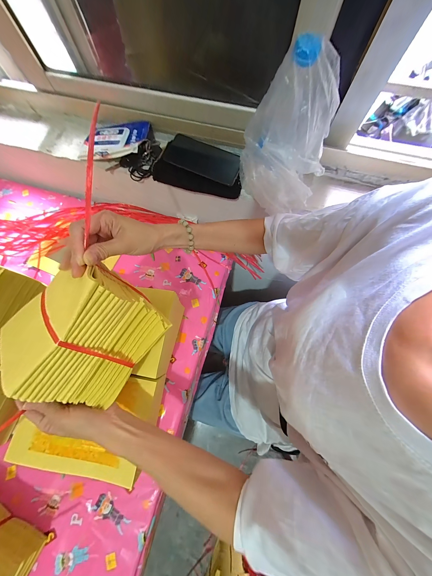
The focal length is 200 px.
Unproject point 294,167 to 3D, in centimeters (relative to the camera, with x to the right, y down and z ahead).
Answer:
(12.9, -19.9, 33.2)

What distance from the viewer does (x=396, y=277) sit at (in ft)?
0.625

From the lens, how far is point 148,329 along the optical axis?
0.303 metres

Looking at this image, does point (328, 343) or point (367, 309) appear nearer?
point (367, 309)

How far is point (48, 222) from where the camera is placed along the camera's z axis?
23.20 inches

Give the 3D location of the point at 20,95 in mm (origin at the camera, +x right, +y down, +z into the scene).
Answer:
(-481, -473, 496)

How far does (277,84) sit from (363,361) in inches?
14.53

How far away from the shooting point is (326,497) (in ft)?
0.712

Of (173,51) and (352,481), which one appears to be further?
(173,51)

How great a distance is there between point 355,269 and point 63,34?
0.672 metres

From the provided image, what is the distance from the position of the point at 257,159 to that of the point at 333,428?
401mm

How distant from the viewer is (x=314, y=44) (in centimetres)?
24.0

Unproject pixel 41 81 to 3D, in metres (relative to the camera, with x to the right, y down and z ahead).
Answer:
(-0.394, -0.466, 0.455)

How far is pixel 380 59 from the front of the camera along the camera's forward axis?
282mm

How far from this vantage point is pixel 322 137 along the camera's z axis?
336 mm

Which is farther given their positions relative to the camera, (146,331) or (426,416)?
(146,331)

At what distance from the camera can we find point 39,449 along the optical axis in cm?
35.0

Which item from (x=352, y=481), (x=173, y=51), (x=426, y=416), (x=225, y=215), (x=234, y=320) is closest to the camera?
(x=426, y=416)

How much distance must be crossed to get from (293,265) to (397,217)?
0.167 m

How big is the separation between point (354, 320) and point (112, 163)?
589 millimetres

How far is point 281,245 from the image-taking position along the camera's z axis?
14.52 inches

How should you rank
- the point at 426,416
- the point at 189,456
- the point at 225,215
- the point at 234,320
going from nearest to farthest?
the point at 426,416 < the point at 189,456 < the point at 225,215 < the point at 234,320

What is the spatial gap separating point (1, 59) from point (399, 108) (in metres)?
1.468
